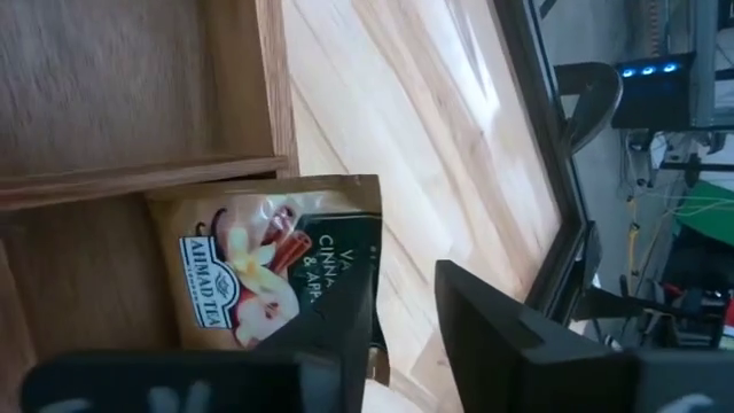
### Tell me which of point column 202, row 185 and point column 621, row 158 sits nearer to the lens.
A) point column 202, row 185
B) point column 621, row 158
A

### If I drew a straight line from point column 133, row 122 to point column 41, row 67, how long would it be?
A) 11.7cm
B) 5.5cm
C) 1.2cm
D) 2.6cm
D

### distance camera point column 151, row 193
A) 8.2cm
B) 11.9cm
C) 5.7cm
B

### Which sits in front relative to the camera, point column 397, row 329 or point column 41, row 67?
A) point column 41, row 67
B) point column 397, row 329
A

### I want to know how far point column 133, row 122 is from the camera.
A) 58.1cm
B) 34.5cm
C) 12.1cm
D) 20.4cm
C

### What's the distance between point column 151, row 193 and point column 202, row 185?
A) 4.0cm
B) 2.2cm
B

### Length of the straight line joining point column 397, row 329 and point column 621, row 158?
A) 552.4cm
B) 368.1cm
B

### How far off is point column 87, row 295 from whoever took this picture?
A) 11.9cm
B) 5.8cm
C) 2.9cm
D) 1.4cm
A

